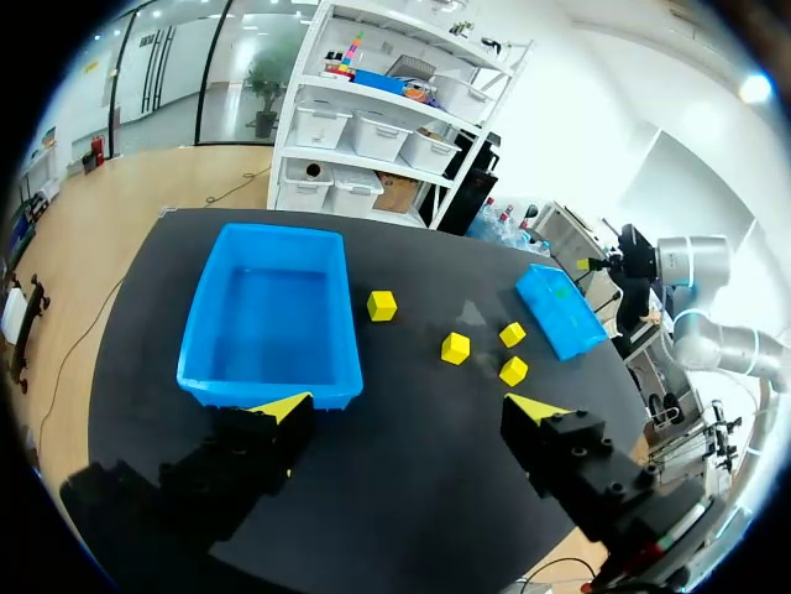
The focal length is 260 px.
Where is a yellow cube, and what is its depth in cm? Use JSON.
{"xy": [457, 343], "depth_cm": 35.5}
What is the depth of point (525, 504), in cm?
24.2
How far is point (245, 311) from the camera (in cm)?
28.3
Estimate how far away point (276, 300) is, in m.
0.313
